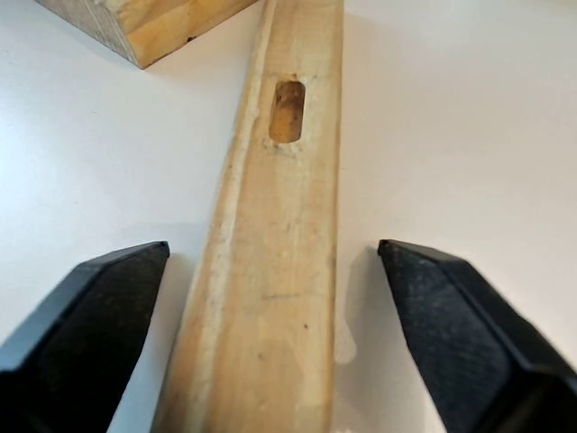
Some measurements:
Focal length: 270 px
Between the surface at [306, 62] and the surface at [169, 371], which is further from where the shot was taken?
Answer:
surface at [306, 62]
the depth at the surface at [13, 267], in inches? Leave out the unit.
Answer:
3.8
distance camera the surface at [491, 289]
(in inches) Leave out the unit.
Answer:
2.3
